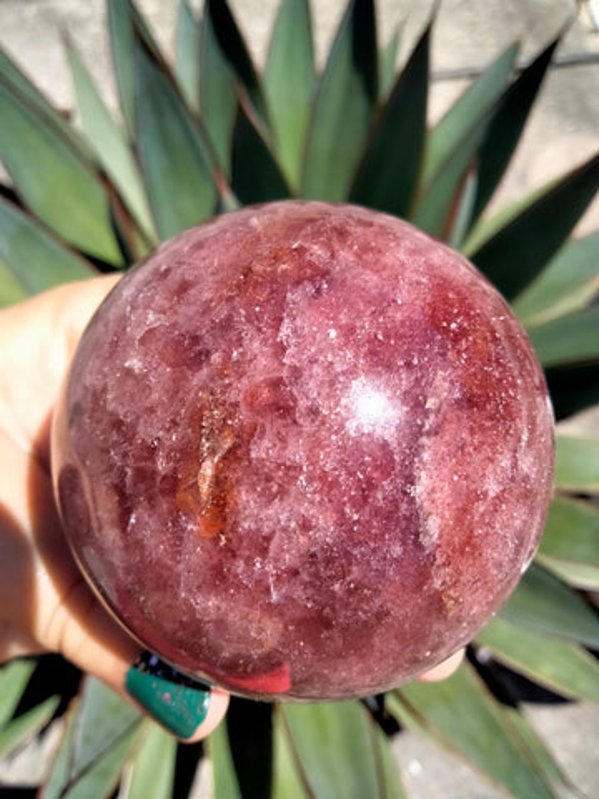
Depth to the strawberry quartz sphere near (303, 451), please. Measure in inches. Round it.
8 in
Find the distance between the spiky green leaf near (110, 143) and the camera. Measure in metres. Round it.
0.39 m
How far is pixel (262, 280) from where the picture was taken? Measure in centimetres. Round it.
22 cm
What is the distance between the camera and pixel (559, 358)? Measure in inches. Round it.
13 in
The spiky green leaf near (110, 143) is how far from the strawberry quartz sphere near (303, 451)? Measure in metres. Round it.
0.22 m
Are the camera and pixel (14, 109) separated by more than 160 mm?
Yes
